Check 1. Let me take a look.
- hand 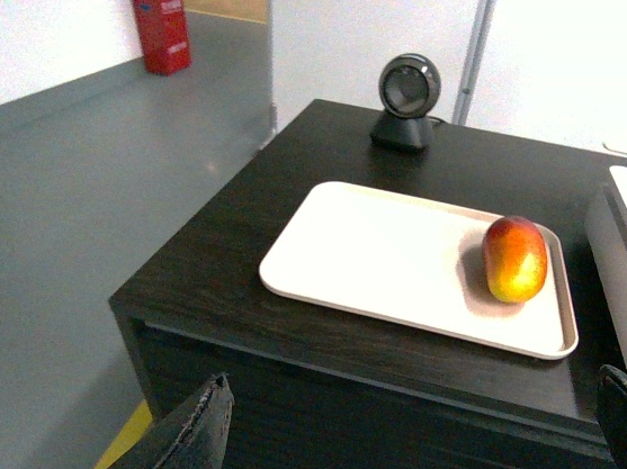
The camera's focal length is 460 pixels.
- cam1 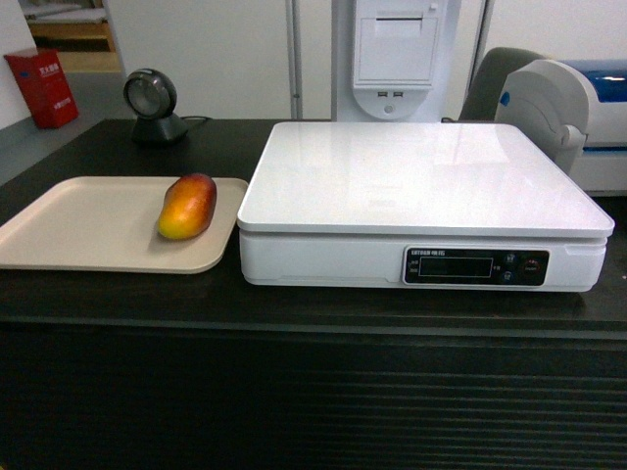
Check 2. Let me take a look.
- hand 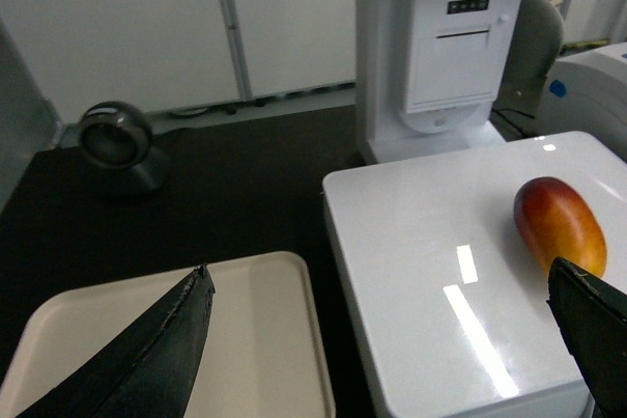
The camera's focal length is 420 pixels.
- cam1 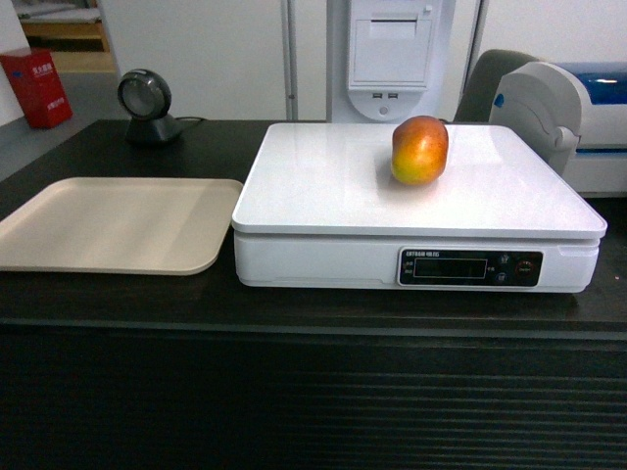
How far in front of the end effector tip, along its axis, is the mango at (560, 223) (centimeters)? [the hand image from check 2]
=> 20.7 centimetres
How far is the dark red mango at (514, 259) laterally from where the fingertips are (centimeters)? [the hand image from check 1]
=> right 12.8 centimetres
